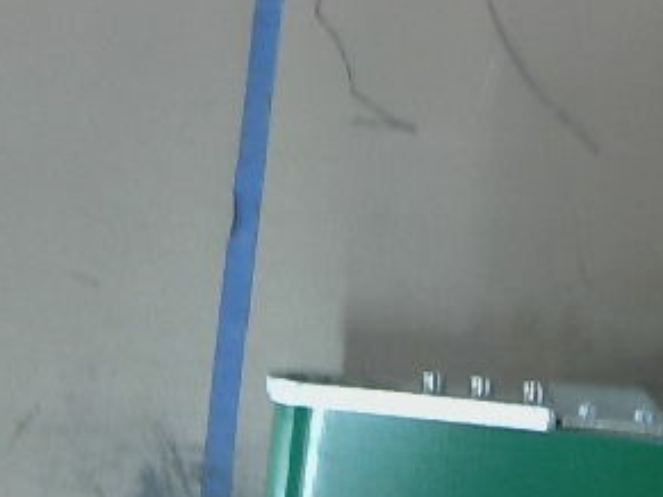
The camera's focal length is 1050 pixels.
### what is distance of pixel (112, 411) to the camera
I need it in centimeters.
38.5 centimeters.

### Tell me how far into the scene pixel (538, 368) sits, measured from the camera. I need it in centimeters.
36.2 centimeters.

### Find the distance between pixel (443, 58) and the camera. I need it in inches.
14.4 inches.

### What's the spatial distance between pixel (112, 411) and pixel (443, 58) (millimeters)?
168 millimeters.

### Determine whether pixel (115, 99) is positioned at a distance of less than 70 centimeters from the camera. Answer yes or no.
Yes.

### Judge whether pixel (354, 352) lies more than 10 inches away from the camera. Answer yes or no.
Yes.

